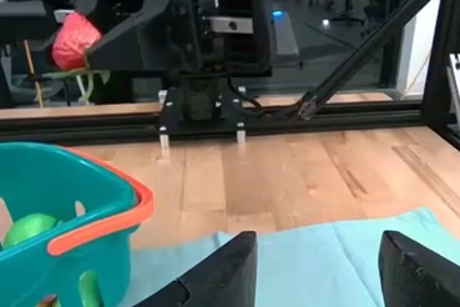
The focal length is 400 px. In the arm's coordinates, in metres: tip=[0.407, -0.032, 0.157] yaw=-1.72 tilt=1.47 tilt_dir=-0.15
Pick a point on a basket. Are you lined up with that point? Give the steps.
Basket: pixel (5, 220)
Going straight down, the gripper lands: below the picture
Gap right in the picture ~ -0.238 m
Gap up in the picture ~ 0.188 m
Picture right, in the arm's axes = (cos(yaw), sin(yaw)) = (cos(-1.72), sin(-1.72)) = (-0.149, -0.989)
Picture up, in the arm's axes = (-sin(yaw), cos(yaw)) = (0.989, -0.149)
Move = gap right * picture right + gap up * picture up = -0.238 * (-0.149, -0.989) + 0.188 * (0.989, -0.149) = (0.221, 0.207) m
New position = tip + move = (0.407, -0.032) + (0.221, 0.207) = (0.628, 0.175) m
Length of the move = sqrt(0.221**2 + 0.207**2) = 0.303 m
Lined up (within 0.02 m)? 0.303 >= 0.02, so no
